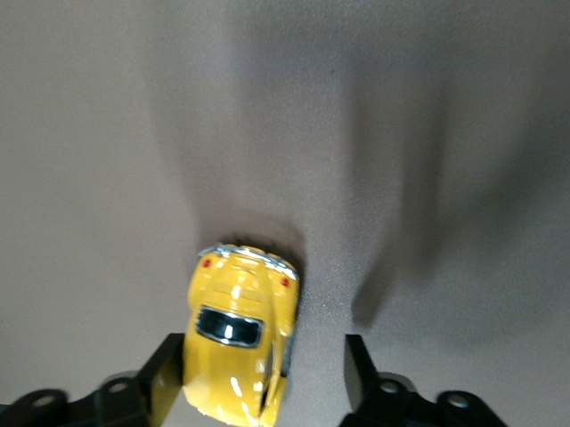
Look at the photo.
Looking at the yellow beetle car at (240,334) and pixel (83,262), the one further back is pixel (83,262).
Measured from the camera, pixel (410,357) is 15.3 centimetres away.
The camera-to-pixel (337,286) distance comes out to 14.6 centimetres.
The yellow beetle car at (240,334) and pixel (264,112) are 8.2 centimetres apart.
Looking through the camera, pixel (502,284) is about 12.7 centimetres away.
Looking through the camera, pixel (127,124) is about 13.6 centimetres away.
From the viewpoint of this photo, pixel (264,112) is 12.0 centimetres away.
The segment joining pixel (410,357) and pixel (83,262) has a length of 16.9 centimetres.
